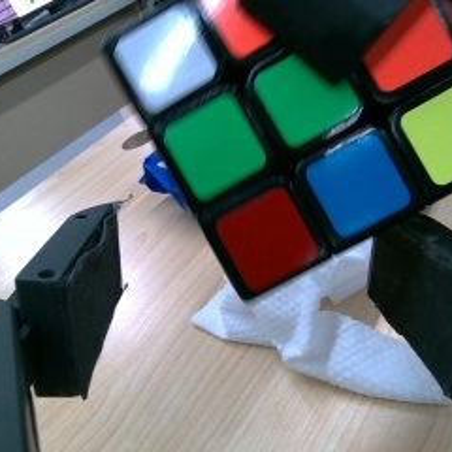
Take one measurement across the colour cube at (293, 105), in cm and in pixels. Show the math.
Actual span ≈ 5.7 cm
Endpoints: (171, 173), (445, 23)
Span in the image = √((445 - 171)² + (173 - 23)²) = 312 px
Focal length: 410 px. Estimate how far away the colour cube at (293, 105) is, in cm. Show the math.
Distance from the camera = focal length × actual span / span in the image = 410 × 5.7 / 312 = 7.5 cm
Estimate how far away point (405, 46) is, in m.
0.073
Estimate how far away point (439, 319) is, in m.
0.077
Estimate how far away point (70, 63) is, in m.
1.601
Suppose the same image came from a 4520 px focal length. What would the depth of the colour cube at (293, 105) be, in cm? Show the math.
Distance from the camera = focal length × actual span / span in the image = 4520 × 5.7 / 312 = 82.6 cm
